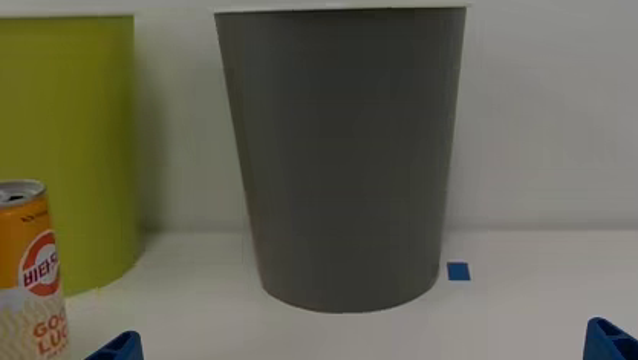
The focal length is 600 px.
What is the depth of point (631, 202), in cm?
62.5
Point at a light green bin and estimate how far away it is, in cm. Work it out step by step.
Position in the image: (66, 137)
Edges: (65, 17), (74, 293)
Size in the image = √((74 − 65)² + (293 − 17)²) = 276 px
Actual size ≈ 22.5 cm
Depth = focal length × actual size ÷ size in the image = 600 × 22.5 ÷ 276 = 48.9 cm
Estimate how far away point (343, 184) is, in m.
0.427
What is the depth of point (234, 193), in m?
0.636
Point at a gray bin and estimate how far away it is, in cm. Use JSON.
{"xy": [340, 150], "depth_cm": 41.9}
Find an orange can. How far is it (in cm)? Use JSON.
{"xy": [28, 290], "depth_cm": 31.9}
